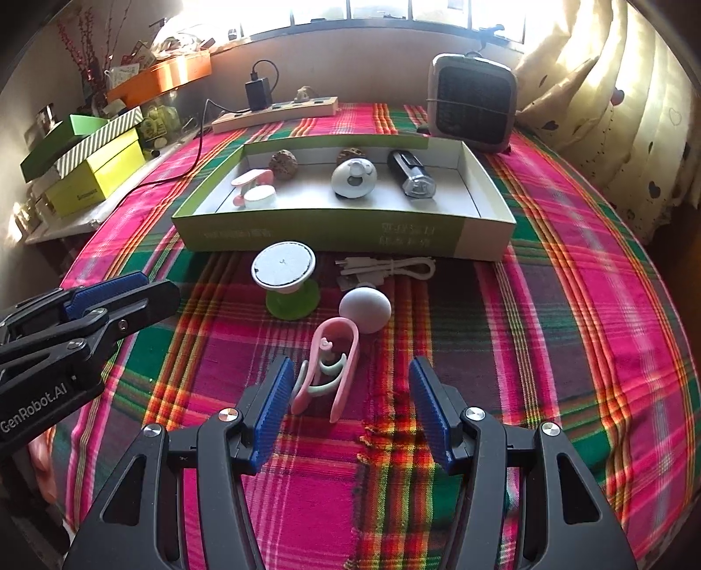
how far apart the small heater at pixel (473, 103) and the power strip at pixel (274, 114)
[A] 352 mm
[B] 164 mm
A
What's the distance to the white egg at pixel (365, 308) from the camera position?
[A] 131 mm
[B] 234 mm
A
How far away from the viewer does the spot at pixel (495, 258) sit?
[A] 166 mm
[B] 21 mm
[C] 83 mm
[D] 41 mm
A
